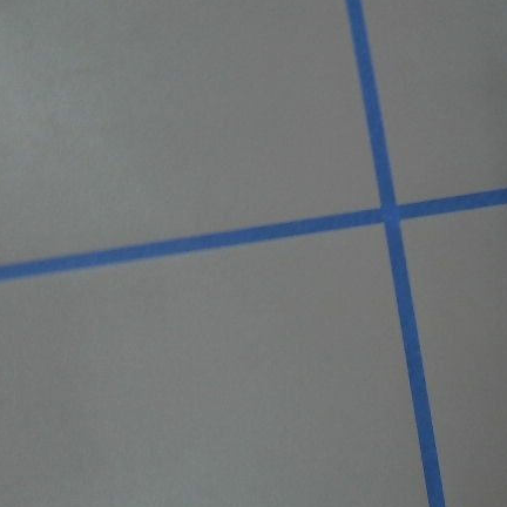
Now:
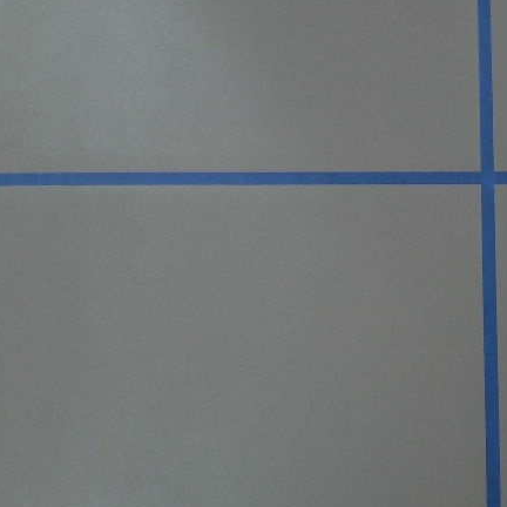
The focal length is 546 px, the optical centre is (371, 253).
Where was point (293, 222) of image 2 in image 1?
[167, 303]
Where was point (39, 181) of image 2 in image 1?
out of view
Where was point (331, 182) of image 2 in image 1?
[205, 248]
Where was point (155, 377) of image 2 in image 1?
out of view
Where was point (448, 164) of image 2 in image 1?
[342, 205]
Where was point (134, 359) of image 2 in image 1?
[5, 498]
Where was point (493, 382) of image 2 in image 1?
[431, 455]
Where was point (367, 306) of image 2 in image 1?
[271, 391]
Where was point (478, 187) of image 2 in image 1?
[381, 226]
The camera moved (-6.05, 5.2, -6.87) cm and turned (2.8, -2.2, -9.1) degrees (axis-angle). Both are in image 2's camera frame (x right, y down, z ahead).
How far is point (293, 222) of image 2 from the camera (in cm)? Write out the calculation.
In image 1: (167, 303)
Lens distortion: small
Corrected for the turn = (167, 303) rotated by (-2.8, 2.2, 9.1) degrees = (182, 298)
Shift in x = 182 - 293 = -111 px
Pixels from centre = 182 - 371 = -189 px
Depth = (focal length * move right - pixels from centre * move ahead) / shift = (546 * (-6.05) - (-189) * (-6.87)) / (-111) = (-3303.3 - 1298.43) / (-111) = -4601.73 / (-111) = 41.5 cm
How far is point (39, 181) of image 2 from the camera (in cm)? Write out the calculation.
In image 1: out of view, so can't triangulate
Depth ~ 42.3 cm
